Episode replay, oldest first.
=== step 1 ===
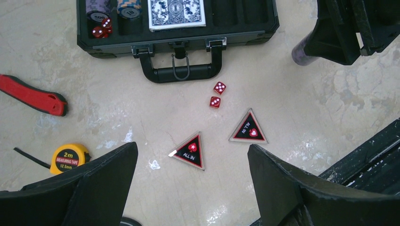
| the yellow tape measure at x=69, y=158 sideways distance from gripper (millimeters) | left by 219 |
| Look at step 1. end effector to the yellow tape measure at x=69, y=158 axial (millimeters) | 93 |
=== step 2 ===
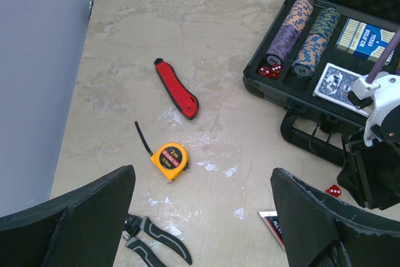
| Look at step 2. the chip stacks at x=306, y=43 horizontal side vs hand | right |
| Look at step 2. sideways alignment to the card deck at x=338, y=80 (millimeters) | right by 211 |
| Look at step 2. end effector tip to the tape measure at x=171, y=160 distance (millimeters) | 285 |
